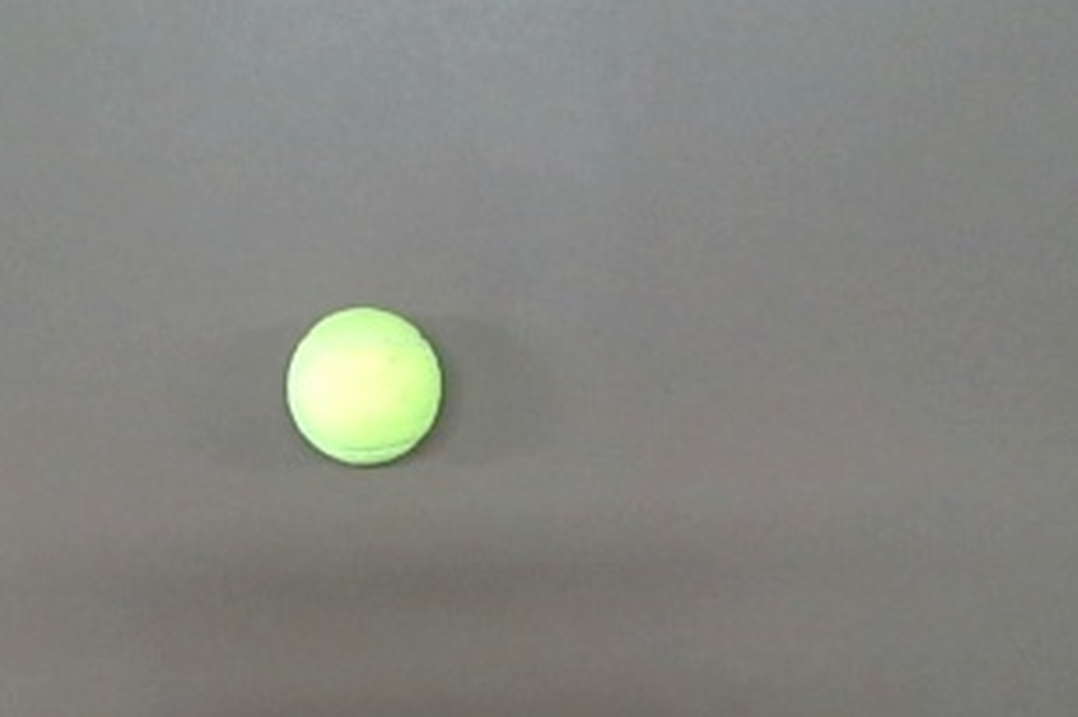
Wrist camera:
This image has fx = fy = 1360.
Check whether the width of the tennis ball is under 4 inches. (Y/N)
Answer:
Y
